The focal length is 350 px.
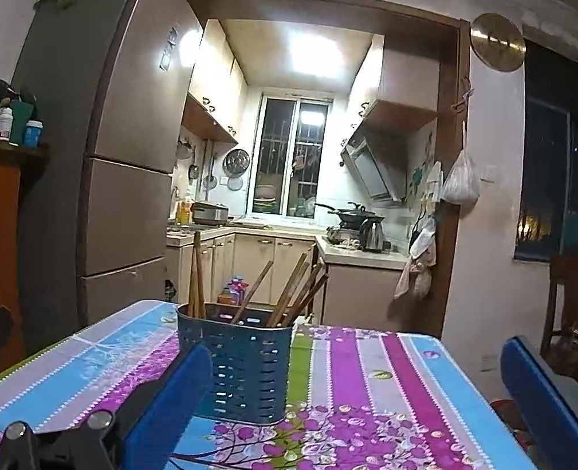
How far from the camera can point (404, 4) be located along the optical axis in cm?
147.1

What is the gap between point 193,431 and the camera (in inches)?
15.19

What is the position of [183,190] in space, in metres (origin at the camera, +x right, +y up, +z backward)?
(-1.005, 0.413, -3.190)

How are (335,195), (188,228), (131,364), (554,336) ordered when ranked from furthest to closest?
(335,195) > (188,228) > (554,336) > (131,364)

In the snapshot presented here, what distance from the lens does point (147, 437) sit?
7.4 cm

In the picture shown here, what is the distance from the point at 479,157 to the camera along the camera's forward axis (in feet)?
4.917

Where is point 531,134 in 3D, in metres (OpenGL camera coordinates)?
(1.308, 0.578, -1.549)

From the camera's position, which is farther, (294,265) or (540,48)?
(294,265)

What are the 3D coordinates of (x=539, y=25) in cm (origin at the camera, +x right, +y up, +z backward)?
(141.4, 130.5, -142.7)

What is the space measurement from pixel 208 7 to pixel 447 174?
1600 millimetres

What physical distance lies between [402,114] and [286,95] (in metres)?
2.069

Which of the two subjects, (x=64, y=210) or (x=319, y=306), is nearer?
(x=64, y=210)

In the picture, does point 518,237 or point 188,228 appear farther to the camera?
point 188,228

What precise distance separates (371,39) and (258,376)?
2572 mm

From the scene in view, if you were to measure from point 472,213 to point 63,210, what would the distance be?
5.541ft

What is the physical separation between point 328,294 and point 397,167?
3.727 ft

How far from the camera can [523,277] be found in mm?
1534

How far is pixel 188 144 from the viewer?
10.387 ft

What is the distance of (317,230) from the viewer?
3480 millimetres

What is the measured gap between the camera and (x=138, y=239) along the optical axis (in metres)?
1.245

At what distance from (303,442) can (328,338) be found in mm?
384

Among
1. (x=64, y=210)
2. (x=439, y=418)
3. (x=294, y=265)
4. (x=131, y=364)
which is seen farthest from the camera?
(x=294, y=265)

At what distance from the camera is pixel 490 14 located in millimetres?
1412
